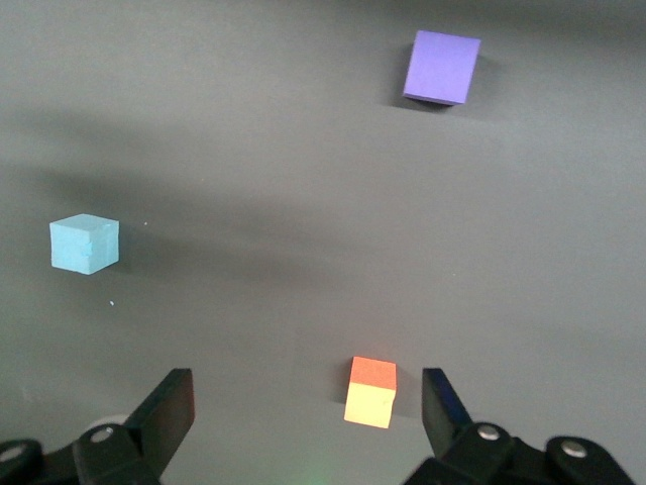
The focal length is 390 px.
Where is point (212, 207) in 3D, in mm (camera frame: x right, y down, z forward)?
(-154, -49, 530)

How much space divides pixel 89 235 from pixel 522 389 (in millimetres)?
623

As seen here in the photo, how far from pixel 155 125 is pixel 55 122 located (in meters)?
0.150

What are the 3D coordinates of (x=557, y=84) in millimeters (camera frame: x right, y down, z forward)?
(255, -176, 426)

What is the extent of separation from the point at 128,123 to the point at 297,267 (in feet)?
0.963

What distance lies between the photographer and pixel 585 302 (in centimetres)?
49.1

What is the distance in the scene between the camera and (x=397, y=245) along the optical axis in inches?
19.91

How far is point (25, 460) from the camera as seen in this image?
0.097 meters

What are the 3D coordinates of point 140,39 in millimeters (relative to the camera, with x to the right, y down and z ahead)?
(-229, -253, 479)

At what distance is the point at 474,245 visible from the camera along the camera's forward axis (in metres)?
0.491

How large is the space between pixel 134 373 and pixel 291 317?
0.963 ft

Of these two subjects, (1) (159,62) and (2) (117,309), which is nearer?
(1) (159,62)

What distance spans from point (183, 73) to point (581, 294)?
1.876 ft

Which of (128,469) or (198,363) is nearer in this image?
(128,469)

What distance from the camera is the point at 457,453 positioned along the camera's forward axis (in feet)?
0.325

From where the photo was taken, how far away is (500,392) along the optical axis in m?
0.545

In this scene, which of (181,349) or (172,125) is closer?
(172,125)

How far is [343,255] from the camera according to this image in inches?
20.50

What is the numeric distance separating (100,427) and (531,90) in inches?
19.24

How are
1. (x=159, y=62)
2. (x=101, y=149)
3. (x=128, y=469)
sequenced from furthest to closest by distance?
(x=101, y=149), (x=159, y=62), (x=128, y=469)

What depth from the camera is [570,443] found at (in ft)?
0.320

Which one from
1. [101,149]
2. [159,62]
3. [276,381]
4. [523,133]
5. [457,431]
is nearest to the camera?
[457,431]

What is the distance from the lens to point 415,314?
53.0 centimetres
